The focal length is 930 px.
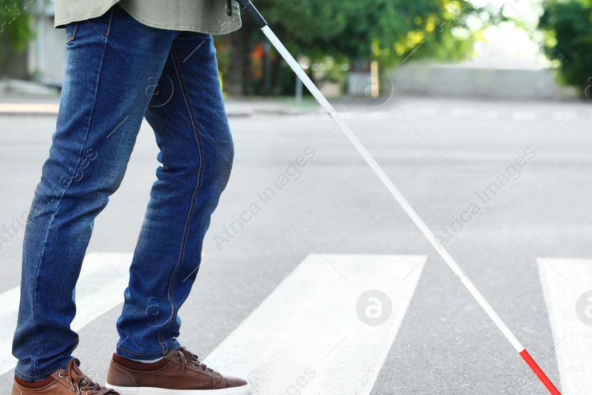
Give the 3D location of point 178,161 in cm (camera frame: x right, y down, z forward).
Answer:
(-34, -10, 271)

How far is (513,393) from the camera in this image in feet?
9.54

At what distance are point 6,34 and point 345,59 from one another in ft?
38.6

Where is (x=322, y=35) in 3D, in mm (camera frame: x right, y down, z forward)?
(853, -5209, 30036)

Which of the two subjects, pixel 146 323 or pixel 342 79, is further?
pixel 342 79

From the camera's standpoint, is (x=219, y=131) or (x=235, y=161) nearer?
(x=219, y=131)

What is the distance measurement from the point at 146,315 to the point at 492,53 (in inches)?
2246

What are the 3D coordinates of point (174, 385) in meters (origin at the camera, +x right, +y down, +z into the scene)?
(-0.36, 0.56, 2.76)

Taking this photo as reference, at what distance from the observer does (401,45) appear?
39.1m

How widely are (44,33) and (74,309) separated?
38025 mm

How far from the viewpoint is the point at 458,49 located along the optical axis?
2478 inches

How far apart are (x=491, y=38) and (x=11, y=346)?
5582 cm

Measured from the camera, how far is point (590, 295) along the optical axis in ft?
14.0

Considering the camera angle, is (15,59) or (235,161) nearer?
(235,161)

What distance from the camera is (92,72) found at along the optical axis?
2.44 m

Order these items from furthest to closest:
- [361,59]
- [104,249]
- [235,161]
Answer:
[361,59] > [235,161] > [104,249]

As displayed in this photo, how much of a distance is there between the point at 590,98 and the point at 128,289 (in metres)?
45.9

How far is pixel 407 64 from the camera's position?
52.8m

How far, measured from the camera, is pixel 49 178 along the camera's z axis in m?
2.47

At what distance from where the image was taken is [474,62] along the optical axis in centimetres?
5379

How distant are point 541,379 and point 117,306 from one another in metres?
2.03

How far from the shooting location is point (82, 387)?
255cm

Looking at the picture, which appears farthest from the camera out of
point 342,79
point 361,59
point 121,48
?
point 342,79
